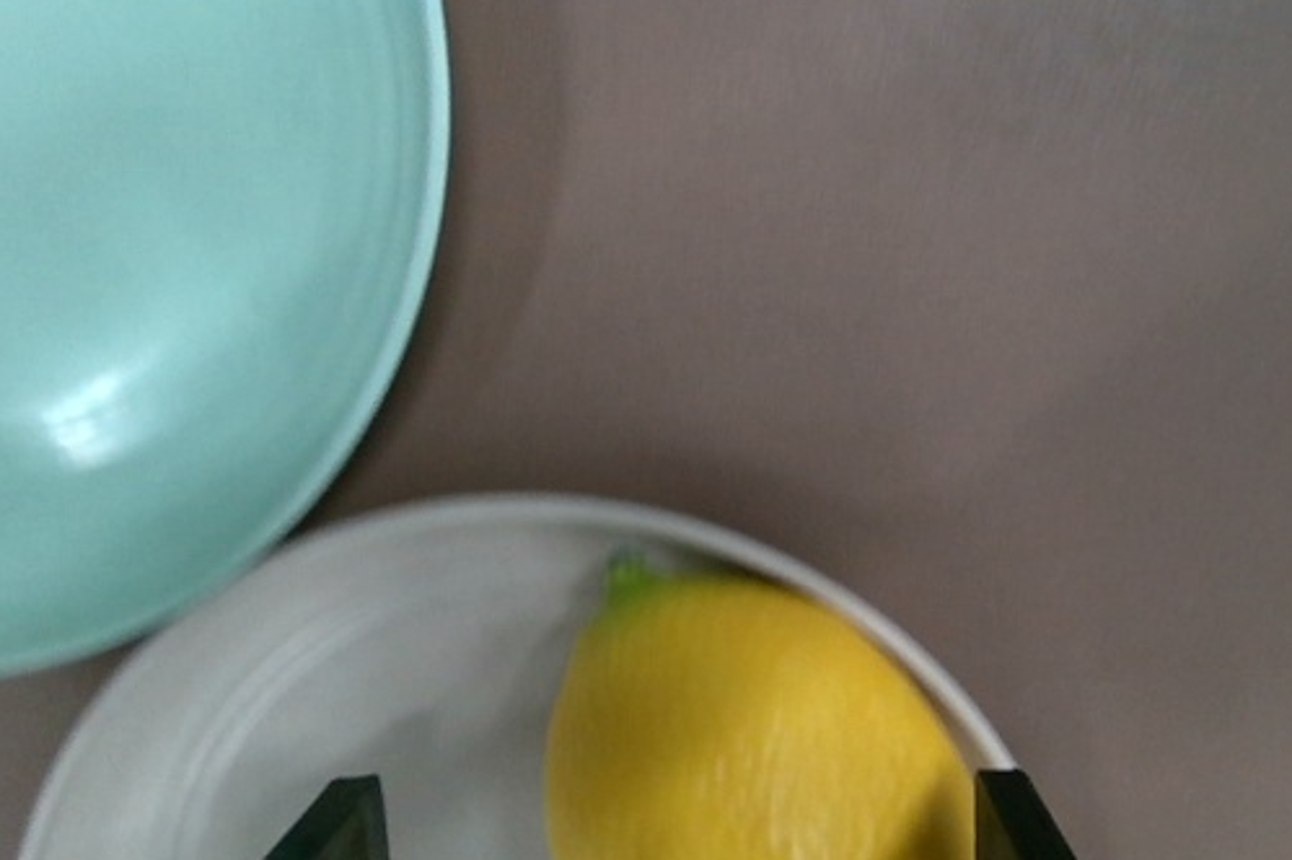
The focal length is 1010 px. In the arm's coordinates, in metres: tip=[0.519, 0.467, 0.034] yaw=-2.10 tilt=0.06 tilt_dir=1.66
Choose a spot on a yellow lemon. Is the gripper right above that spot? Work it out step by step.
Yellow lemon: pixel (757, 809)
Spot straight below the gripper: (683, 788)
Offset right in the image ≈ 0.013 m
Offset up in the image ≈ 0.009 m, after correcting for the viewing angle (in raw pixels, the point is below the landing spot)
Image right, in the arm's axes = (cos(yaw), sin(yaw)) = (cos(-2.10), sin(-2.10)) = (-0.505, -0.863)
Image up, in the arm's axes = (-sin(yaw), cos(yaw)) = (0.863, -0.505)
Move = offset right * image right + offset up * image up = 0.013 * (-0.505, -0.863) + 0.009 * (0.863, -0.505) = (0.001, -0.016) m
New position = tip + move = (0.519, 0.467) + (0.001, -0.016) = (0.520, 0.451) m
Distance to move = sqrt(0.001^2 + (-0.016)^2) = 0.016 m
Lined up (within 0.02 m)? 0.016 < 0.02, so yes
